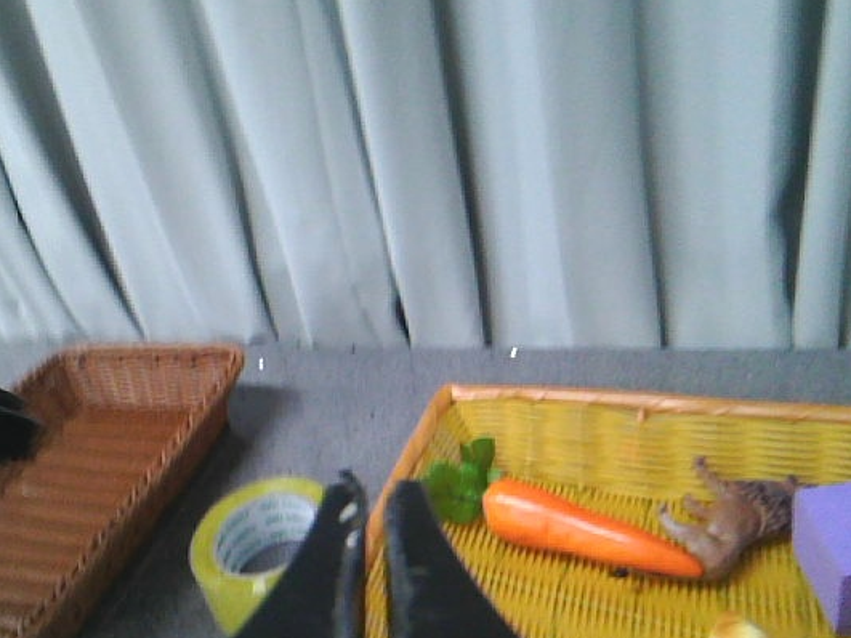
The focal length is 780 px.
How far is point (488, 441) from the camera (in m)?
0.591
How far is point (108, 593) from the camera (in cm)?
59.0
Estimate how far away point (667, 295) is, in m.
0.705
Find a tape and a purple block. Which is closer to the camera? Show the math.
Tape: at (270, 513), depth ≈ 60.6 cm
Purple block: at (832, 513), depth ≈ 43.6 cm
Compare the depths: 43.6 < 60.6
Answer: purple block
